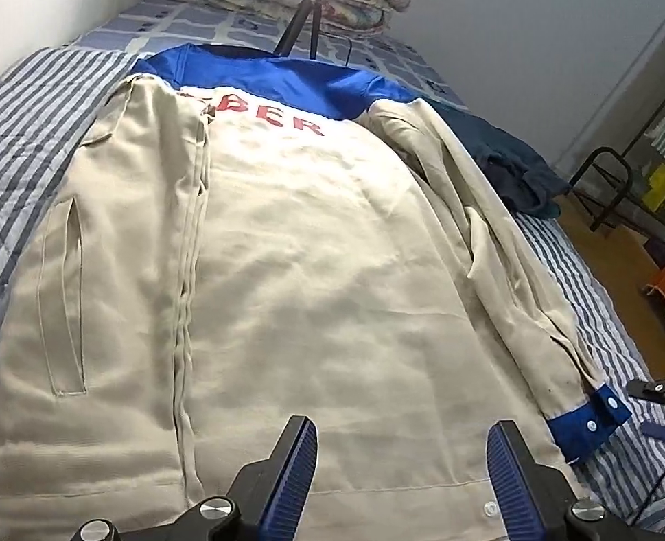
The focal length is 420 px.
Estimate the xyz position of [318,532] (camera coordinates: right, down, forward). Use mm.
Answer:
(-14, 153, 216)

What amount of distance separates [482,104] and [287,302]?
6.828 ft

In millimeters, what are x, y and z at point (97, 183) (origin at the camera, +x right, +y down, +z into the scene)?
(-201, -78, 314)

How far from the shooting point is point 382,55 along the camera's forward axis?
1286 millimetres

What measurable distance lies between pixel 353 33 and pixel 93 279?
50.92 inches

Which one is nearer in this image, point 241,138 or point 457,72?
point 241,138

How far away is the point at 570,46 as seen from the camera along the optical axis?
177.1cm

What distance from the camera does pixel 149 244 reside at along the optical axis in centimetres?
30.9

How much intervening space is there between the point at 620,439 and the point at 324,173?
45.8 centimetres

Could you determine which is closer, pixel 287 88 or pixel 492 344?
pixel 492 344

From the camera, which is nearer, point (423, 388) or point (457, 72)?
point (423, 388)

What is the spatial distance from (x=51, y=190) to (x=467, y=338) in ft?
1.394

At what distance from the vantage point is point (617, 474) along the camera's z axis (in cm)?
32.8

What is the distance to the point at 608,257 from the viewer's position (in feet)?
5.821

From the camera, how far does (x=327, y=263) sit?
15.16 inches

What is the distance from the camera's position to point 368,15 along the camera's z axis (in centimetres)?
120.4

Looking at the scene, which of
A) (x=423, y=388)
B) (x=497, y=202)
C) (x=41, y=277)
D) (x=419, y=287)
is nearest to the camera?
(x=41, y=277)

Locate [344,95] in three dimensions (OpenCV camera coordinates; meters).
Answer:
(0.012, -0.290, 0.659)

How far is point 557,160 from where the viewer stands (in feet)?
7.616

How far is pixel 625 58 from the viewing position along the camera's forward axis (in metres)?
1.791

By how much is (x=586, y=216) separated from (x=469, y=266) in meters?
2.040

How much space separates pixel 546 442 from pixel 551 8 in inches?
85.27

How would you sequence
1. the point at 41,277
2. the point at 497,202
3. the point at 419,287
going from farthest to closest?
1. the point at 497,202
2. the point at 419,287
3. the point at 41,277
